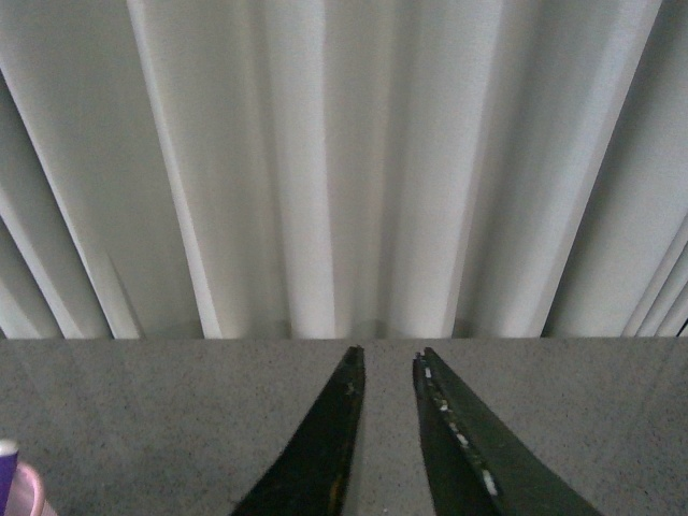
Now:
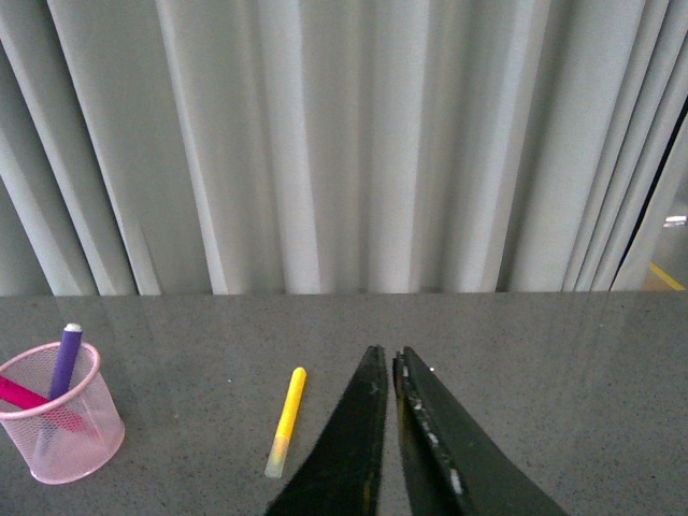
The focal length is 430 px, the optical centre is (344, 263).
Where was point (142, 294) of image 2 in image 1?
[116, 336]
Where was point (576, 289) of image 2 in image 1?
[639, 338]
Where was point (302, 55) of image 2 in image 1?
[325, 48]
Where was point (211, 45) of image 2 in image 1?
[198, 30]
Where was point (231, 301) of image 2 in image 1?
[226, 349]
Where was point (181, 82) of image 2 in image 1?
[157, 81]
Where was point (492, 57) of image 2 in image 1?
[576, 55]
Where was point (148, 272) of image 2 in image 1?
[123, 313]
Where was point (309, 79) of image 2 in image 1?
[332, 79]
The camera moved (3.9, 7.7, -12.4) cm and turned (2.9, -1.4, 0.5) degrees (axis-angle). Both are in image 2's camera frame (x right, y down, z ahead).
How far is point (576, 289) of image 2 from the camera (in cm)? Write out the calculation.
Match in image 1: (639, 338)
Lens distortion: small
Without the rotation = (639, 338) rotated by (-2.9, 1.4, -0.5) degrees = (659, 359)
Shift in x = 659 - 576 = 83 px
Pixels from centre = 659 - 344 = 315 px
Depth = (focal length * move right - pixels from centre * move ahead) / shift = (430 * 3.9 - 315 * (-12.4)) / 83 = (1677 - (-3906)) / 83 = 5583 / 83 = 67.3 cm
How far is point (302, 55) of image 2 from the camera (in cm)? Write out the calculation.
Match in image 1: (325, 48)
Lens distortion: small
Without the rotation = (325, 48) rotated by (-2.9, 1.4, -0.5) degrees = (334, 75)
Shift in x = 334 - 302 = 32 px
Pixels from centre = 334 - 344 = -10 px
Depth = (focal length * move right - pixels from centre * move ahead) / shift = (430 * 3.9 - (-10) * (-12.4)) / 32 = (1677 - 124) / 32 = 1553 / 32 = 48.5 cm
